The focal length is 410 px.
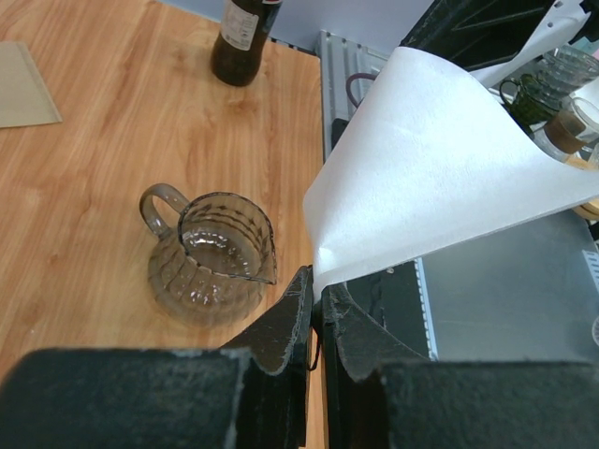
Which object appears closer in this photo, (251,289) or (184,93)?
(251,289)

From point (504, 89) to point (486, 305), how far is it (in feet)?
1.501

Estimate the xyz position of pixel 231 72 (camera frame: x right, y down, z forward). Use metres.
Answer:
(-0.087, -0.197, 0.529)

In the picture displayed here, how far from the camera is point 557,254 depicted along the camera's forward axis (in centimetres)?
61.7

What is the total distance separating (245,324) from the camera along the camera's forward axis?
38.9 cm

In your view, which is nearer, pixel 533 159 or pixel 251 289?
pixel 533 159

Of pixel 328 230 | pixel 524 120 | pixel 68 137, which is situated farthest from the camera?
pixel 524 120

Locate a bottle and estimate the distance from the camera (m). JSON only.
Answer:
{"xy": [243, 36], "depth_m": 0.488}

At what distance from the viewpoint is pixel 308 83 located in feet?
1.999

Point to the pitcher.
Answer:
(211,257)

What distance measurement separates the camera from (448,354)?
1.478ft

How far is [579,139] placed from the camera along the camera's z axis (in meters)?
0.630

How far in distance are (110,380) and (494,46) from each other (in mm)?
196

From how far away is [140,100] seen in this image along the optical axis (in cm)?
48.0

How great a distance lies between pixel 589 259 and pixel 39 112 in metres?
0.797

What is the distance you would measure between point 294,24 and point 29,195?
494mm

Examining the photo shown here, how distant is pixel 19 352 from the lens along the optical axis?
317 mm

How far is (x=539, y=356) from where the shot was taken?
0.495 m

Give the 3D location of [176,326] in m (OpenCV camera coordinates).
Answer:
(-0.110, 0.092, 0.367)
